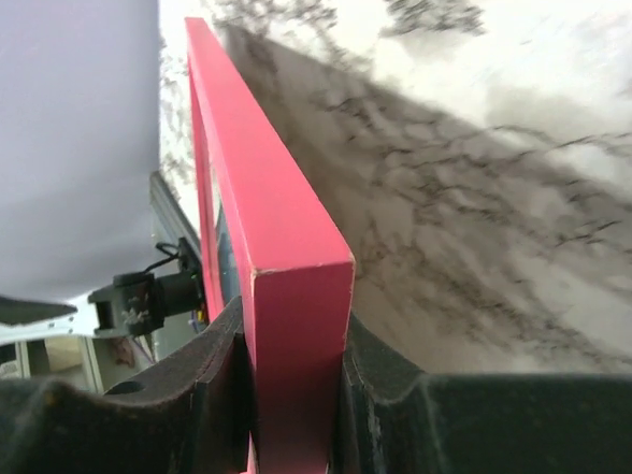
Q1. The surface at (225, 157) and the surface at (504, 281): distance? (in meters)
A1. Roughly 0.17 m in a straight line.

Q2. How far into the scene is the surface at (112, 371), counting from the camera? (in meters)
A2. Looks like 2.70 m.

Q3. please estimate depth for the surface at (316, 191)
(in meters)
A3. Close to 0.35 m.

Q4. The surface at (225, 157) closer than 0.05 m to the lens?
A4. No.

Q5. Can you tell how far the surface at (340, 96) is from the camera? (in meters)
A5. It's 0.31 m away.

